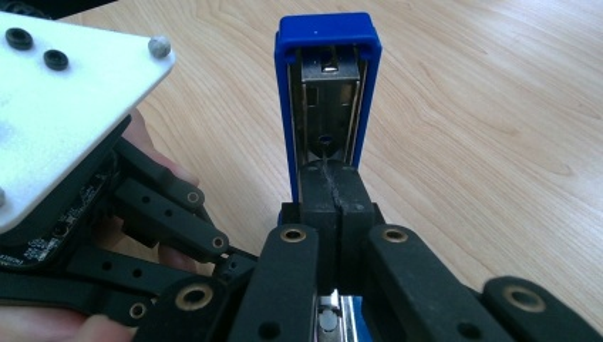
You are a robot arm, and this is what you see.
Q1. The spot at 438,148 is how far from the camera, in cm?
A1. That's 21.8 cm.

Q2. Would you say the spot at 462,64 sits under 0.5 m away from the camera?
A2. yes

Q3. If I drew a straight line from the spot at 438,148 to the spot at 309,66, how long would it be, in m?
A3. ~0.164 m

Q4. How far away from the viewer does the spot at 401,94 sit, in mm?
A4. It's 249 mm away.

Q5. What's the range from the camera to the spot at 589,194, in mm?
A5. About 193 mm from the camera.

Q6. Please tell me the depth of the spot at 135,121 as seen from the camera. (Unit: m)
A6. 0.142 m or so.

